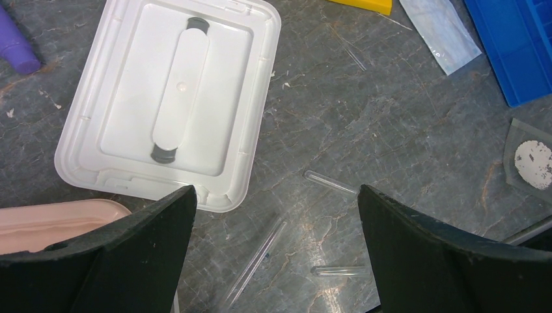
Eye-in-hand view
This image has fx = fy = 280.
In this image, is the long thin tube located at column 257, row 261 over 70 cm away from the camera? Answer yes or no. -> No
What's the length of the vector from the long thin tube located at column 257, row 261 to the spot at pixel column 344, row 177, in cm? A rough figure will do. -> 16 cm
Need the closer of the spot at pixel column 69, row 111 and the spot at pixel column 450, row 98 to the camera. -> The spot at pixel column 69, row 111
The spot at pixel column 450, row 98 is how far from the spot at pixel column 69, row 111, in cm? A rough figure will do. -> 54 cm
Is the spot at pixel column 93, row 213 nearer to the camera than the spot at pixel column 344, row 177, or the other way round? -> The spot at pixel column 93, row 213
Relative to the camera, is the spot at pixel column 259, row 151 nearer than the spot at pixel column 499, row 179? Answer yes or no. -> Yes
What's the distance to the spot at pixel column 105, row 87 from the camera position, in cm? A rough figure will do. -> 34 cm
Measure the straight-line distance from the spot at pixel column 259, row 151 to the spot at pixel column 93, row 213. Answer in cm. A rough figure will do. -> 21 cm
